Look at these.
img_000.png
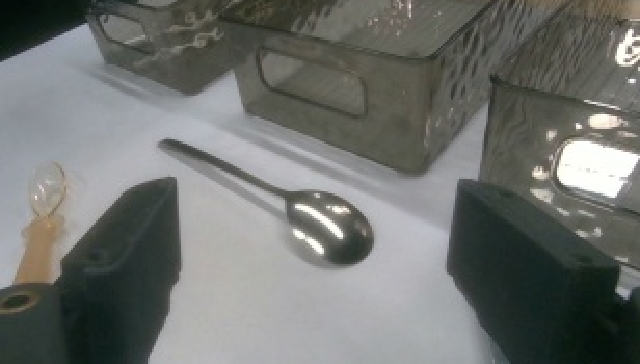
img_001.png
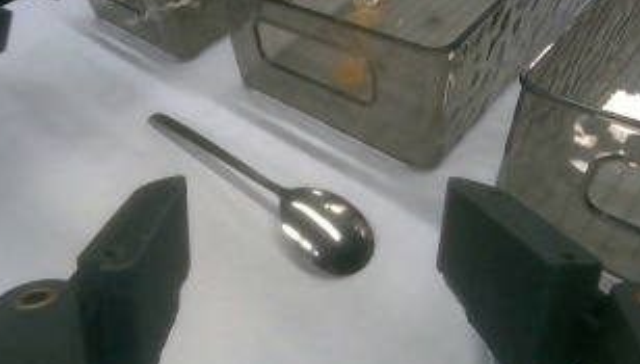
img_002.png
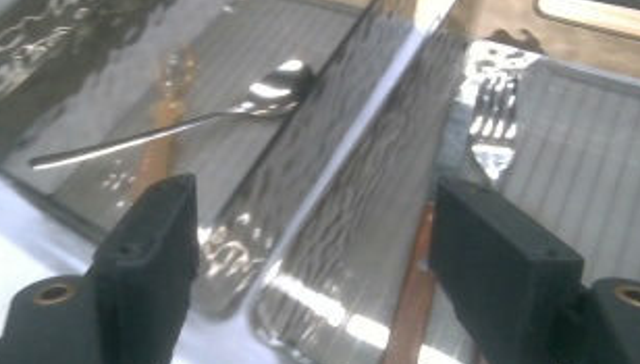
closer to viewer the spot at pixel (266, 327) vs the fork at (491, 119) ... The spot at pixel (266, 327).
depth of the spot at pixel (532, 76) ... 0.307 m.
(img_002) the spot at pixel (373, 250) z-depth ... 0.245 m.
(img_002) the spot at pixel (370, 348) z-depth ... 0.219 m.
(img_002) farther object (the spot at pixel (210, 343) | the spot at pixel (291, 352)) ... The spot at pixel (210, 343).
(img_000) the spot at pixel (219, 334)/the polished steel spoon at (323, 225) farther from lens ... The polished steel spoon at (323, 225).
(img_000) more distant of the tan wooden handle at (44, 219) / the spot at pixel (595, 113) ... The tan wooden handle at (44, 219).
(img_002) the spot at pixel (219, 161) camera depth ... 0.283 m.
